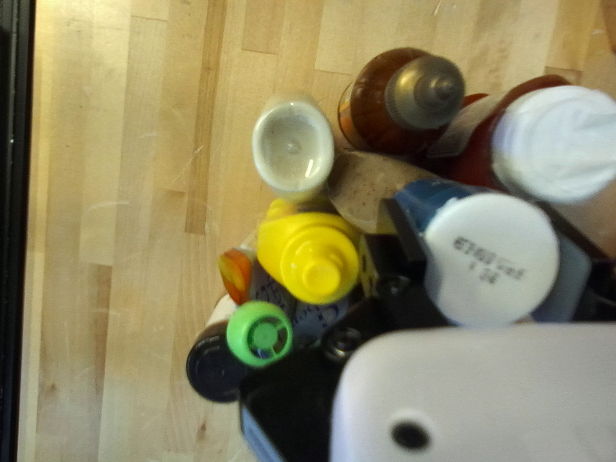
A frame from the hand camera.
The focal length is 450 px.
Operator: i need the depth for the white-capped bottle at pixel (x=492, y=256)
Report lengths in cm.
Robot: It's 14.4 cm away.
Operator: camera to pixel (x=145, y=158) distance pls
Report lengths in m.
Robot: Somewhere near 0.347 m.
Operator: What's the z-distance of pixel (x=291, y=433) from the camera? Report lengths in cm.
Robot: It's roughly 9.2 cm from the lens.
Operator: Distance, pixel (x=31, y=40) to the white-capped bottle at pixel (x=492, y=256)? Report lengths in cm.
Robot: roughly 36.2 cm
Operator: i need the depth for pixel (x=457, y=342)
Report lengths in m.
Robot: The depth is 0.093 m.
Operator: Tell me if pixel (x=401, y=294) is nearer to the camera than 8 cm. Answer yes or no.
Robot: No
